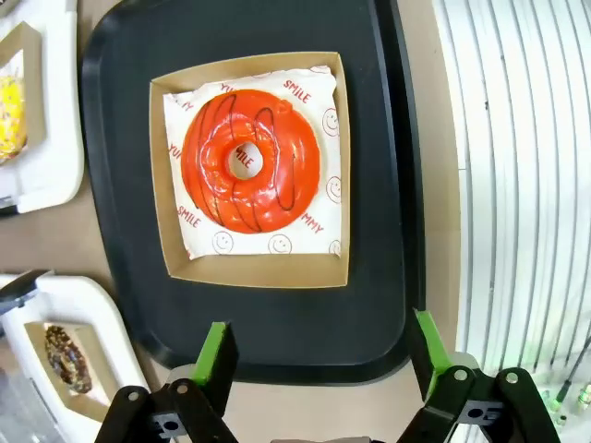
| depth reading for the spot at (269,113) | 19.5 cm. |
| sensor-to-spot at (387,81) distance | 20.4 cm. |
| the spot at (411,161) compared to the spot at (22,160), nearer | The spot at (411,161). |
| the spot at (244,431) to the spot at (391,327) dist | 20.5 cm. |
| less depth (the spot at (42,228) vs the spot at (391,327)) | The spot at (391,327). |
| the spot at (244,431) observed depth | 31.8 cm. |
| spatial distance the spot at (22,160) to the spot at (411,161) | 38.9 cm. |
